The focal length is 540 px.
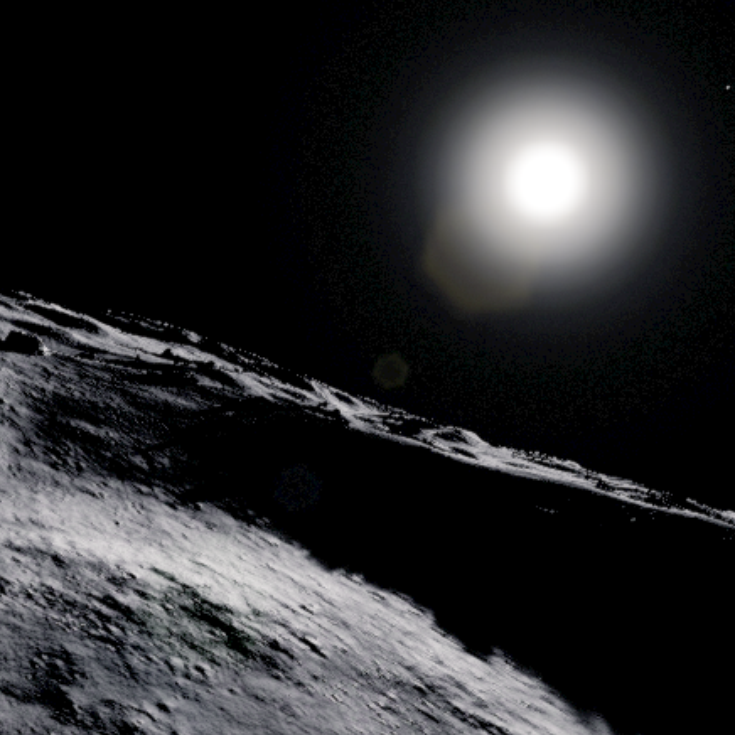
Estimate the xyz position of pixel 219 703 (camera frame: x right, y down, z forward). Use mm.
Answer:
(-4207, 9632, 14268)

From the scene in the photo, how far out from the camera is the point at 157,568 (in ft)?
72.3

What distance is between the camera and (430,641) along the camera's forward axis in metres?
24.2

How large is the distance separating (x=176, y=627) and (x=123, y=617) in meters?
1.75

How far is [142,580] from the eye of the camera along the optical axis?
20.4 m

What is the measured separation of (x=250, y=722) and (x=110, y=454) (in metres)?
26.8

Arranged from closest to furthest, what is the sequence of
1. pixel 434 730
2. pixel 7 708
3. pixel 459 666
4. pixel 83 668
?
pixel 7 708 < pixel 83 668 < pixel 434 730 < pixel 459 666

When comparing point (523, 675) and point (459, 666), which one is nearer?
point (459, 666)

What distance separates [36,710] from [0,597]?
18.7ft

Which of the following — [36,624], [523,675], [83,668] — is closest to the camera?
[83,668]

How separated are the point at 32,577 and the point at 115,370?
44.2 m

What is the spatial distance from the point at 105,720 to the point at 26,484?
753 inches

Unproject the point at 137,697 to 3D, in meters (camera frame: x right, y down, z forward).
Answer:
(-6.21, 8.94, 13.47)

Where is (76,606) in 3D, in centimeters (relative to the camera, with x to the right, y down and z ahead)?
(-974, 806, 1697)

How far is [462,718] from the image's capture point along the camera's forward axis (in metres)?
18.0

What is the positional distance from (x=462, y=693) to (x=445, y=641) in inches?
195

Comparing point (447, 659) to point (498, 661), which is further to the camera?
point (498, 661)

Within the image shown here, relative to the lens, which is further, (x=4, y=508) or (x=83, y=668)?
(x=4, y=508)

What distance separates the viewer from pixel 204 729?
1309cm

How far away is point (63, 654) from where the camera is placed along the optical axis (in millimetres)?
14191

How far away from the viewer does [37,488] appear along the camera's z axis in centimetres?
2744

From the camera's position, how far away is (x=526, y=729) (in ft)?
62.4

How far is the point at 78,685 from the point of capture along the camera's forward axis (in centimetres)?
1320
